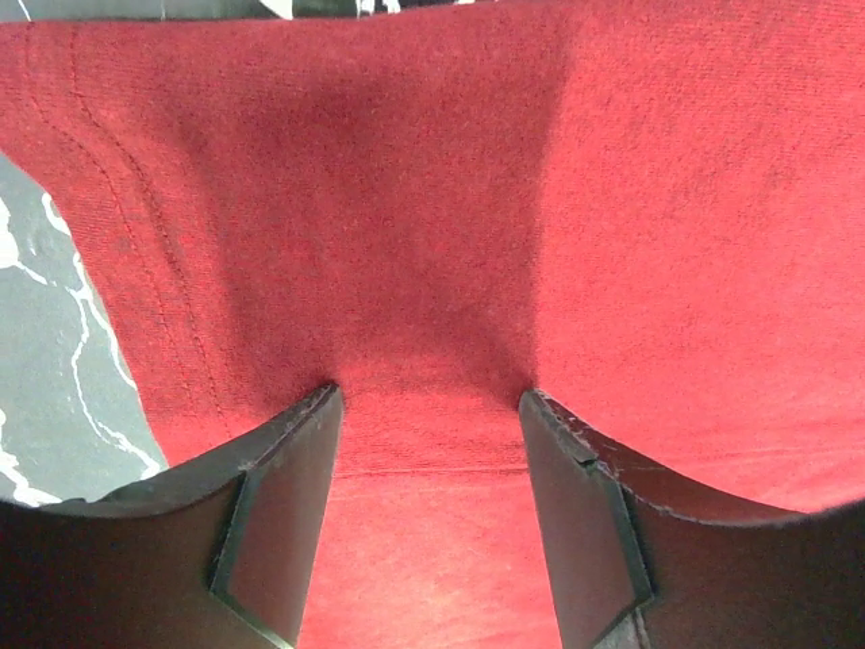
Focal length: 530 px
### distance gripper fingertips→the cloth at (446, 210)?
about 2.1 in

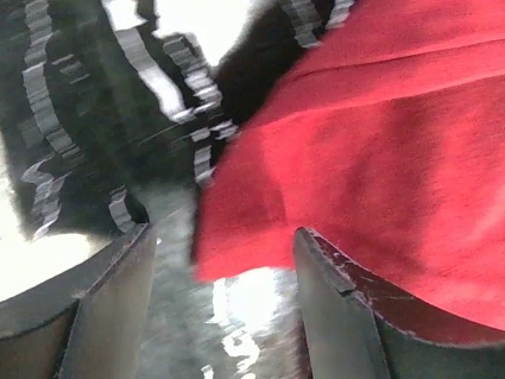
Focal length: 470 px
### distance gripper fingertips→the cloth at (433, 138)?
about 2.7 in

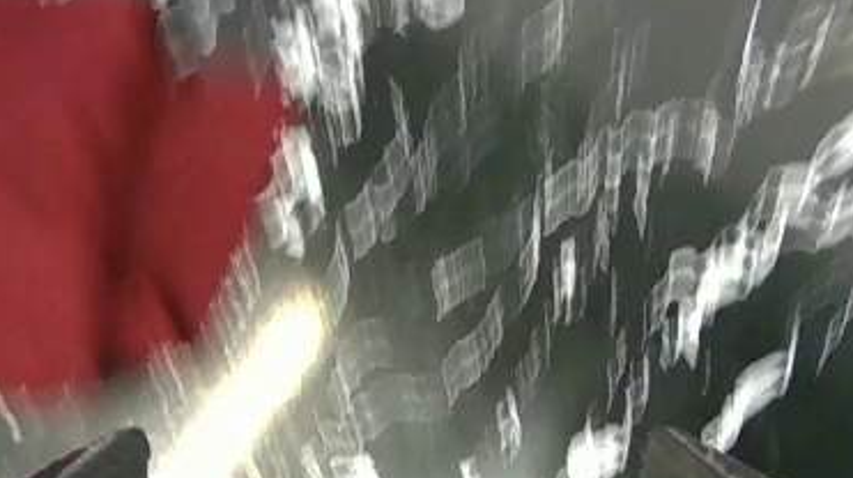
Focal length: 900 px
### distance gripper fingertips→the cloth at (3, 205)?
about 14.5 in

